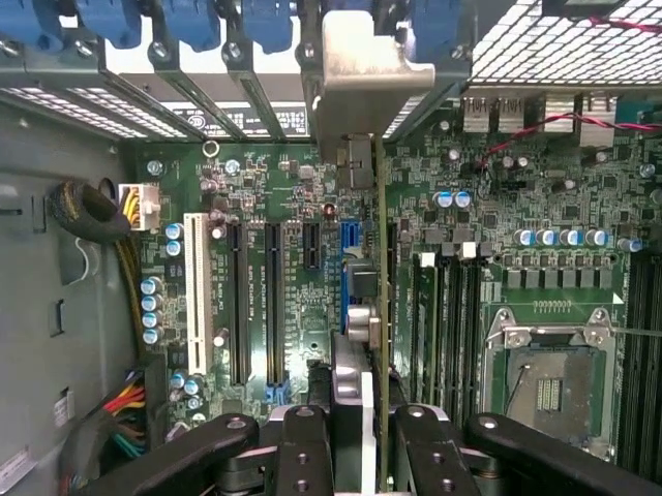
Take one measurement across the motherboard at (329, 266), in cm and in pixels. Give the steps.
Actual size ≈ 27.2 cm
Edge pixels: (141, 251), (628, 290)
Size in the image = √((628 - 141)² + (290 - 251)²) = 489 px
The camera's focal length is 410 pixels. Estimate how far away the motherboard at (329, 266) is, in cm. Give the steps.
Depth = focal length · actual size / size in the image = 410 · 27.2 / 489 = 22.8 cm
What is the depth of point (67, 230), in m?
0.16
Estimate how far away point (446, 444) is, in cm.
9.0
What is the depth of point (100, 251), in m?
0.20
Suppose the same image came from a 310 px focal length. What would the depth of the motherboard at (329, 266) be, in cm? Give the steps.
Depth = focal length · actual size / size in the image = 310 · 27.2 / 489 = 17.2 cm
